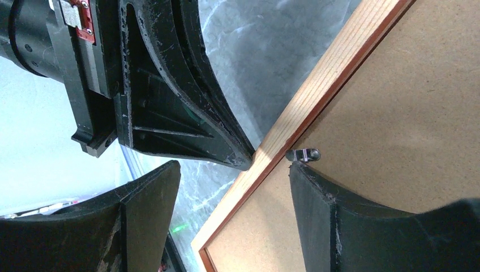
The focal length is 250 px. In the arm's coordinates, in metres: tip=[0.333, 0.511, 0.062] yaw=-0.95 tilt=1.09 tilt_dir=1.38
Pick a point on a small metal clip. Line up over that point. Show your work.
Small metal clip: at (305, 155)
Where the gripper would land: (269, 158)
Offset right in the picture: about 0.027 m
Offset up in the picture: about 0.007 m
Picture right, in the arm's axes = (cos(yaw), sin(yaw)) = (cos(-0.95), sin(-0.95)) = (0.582, -0.813)
Picture up, in the arm's axes = (-sin(yaw), cos(yaw)) = (0.813, 0.582)
Move = offset right * picture right + offset up * picture up = 0.027 * (0.582, -0.813) + 0.007 * (0.813, 0.582) = (0.021, -0.018) m
Goal = tip + move = (0.333, 0.511) + (0.021, -0.018) = (0.354, 0.493) m
Length of the move = sqrt(0.021^2 + (-0.018)^2) = 0.028 m
Already lined up (within 0.02 m)? 0.028 >= 0.02, so no
